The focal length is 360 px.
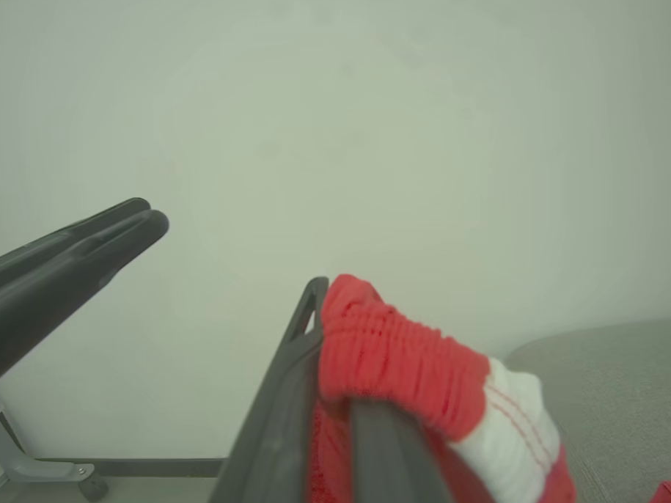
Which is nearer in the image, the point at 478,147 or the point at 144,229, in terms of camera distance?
the point at 144,229

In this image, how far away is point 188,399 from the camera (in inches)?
28.77

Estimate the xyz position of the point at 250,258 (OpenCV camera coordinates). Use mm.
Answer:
(-142, 11, 610)

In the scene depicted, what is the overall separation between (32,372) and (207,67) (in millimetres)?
753

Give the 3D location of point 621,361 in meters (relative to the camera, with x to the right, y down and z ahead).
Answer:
(0.340, 0.130, 0.404)

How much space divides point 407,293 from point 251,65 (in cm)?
40.0

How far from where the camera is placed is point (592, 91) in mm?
449

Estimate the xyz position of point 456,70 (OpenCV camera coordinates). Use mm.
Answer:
(154, -231, 471)

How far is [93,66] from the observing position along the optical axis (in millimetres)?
547

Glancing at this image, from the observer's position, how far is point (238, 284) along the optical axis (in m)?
0.629

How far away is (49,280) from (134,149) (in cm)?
52.7

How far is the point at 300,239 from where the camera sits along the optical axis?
584mm

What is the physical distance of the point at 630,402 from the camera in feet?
1.126

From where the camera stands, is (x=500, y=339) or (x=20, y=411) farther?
(x=20, y=411)

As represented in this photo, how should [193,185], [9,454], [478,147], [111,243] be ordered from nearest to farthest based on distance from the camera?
[111,243], [478,147], [193,185], [9,454]

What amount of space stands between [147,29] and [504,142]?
512 millimetres

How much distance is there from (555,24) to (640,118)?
0.527ft

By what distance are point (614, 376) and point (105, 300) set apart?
2.639 ft

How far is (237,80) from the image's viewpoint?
1.714ft

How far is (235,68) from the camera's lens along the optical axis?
51.7cm

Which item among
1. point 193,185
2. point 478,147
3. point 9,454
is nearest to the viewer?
point 478,147

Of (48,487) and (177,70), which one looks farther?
(48,487)

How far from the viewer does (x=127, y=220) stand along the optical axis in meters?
0.167
